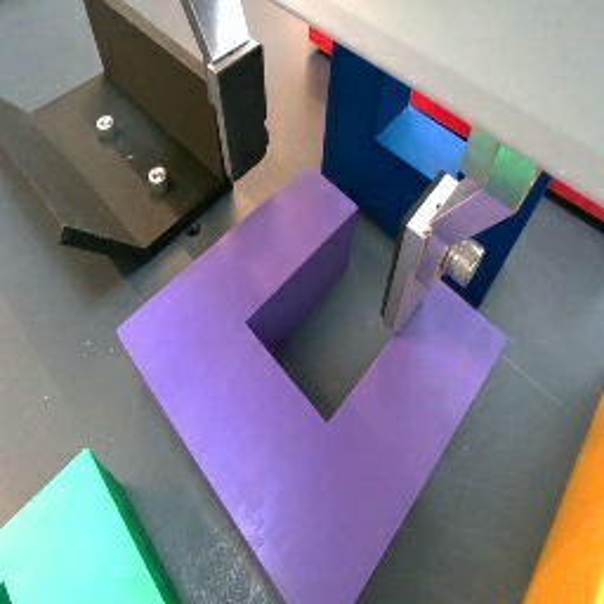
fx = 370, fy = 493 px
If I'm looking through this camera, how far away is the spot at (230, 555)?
Around 4.9 in
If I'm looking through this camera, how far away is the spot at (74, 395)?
Around 5.9 in
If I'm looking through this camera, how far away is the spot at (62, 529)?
Around 3.9 in
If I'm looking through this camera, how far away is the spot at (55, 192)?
Around 6.2 in
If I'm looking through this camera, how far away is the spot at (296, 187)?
Around 6.9 in
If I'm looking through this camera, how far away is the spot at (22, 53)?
Around 10.3 in
